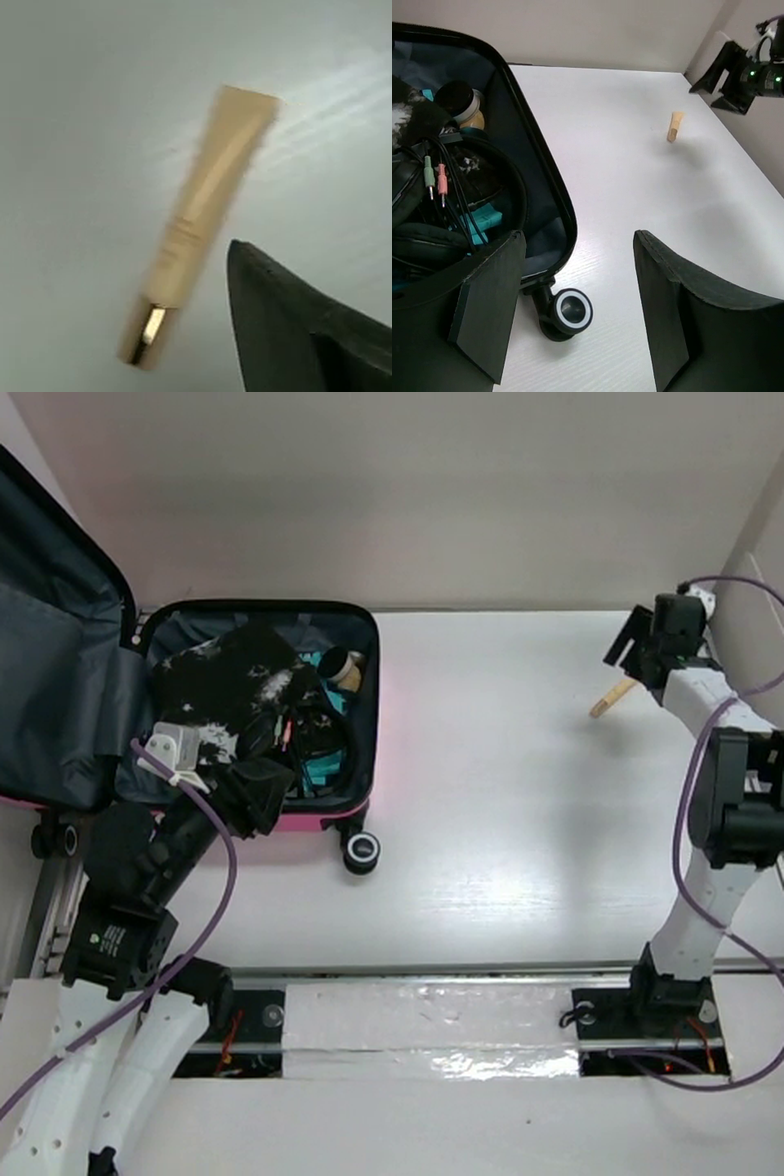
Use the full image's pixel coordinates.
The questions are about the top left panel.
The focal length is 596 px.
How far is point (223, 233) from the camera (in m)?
0.260
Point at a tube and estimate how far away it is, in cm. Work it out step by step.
Location: (200, 211)
Edge pixels: (141, 369), (252, 91)
Apparent size = sqrt((252 - 141)^2 + (369 - 91)^2) = 299 px
Actual size: about 13.2 cm
Depth = focal length * actual size / apparent size = 596 * 13.2 / 299 = 26.3 cm
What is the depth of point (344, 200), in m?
0.249
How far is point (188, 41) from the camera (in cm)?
27.0
